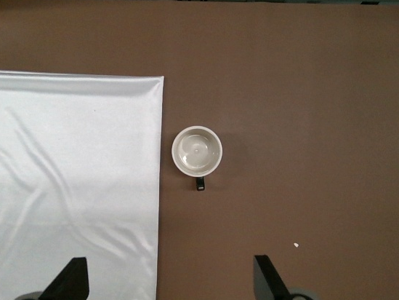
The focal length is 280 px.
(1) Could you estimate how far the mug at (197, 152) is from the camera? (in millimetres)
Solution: 607 mm, roughly.
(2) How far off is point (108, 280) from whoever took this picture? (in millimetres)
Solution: 599 mm, roughly.
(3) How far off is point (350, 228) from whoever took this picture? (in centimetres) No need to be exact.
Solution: About 61 cm from the camera.
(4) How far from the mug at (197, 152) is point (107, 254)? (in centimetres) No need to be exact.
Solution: About 30 cm apart.
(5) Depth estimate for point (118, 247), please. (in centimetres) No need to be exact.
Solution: That's 60 cm.
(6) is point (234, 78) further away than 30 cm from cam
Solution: Yep
